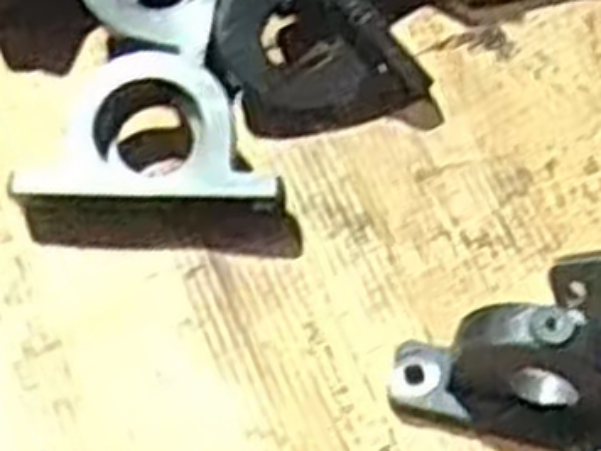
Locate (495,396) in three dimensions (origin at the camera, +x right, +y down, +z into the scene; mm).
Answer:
(103, 90, 671)

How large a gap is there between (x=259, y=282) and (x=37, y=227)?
13.1 cm

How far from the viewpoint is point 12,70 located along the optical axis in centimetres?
82.0

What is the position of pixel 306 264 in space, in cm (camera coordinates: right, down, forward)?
(0.4, 2.3, 74.5)

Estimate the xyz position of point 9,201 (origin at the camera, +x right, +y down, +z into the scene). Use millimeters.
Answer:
(-168, -13, 764)

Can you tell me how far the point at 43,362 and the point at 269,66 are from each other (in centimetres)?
22.5

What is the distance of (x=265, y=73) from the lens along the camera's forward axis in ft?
2.61

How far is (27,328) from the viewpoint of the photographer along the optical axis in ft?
2.37

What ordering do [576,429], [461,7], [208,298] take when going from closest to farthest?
[576,429]
[208,298]
[461,7]

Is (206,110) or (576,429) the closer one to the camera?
(576,429)

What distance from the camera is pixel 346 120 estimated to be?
795 millimetres

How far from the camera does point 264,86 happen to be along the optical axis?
0.80 m

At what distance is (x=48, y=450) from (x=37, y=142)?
195 mm

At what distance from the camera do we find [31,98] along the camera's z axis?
80.4 centimetres

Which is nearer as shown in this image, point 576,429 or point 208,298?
point 576,429

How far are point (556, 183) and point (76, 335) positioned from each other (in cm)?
29.4

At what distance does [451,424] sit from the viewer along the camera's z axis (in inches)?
26.68

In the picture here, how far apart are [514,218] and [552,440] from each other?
5.97 inches

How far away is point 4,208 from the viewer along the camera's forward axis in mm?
765

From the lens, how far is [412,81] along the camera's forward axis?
2.558 feet

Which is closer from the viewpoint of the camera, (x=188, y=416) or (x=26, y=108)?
(x=188, y=416)

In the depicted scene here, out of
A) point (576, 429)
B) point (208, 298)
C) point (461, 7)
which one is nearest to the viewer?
point (576, 429)

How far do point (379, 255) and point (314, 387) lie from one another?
8.8 centimetres
